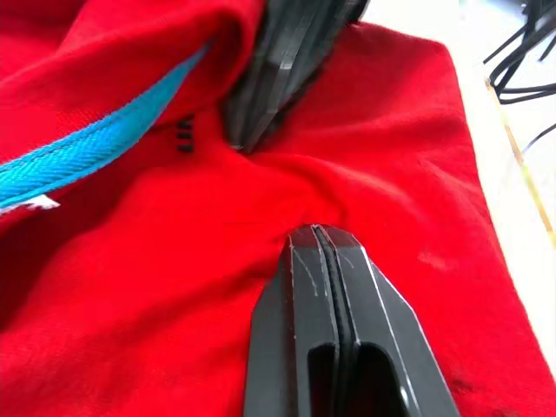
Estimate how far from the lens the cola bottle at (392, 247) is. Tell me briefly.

This photo doesn't show any cola bottle.

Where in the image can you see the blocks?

I'd need a view that shows the blocks, and this one doesn't.

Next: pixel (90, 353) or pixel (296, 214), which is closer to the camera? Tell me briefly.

It looks like pixel (90, 353) is nearer.

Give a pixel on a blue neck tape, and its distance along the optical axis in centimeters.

(95, 156), 7.7 cm

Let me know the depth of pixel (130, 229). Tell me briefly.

8.9 cm, roughly.

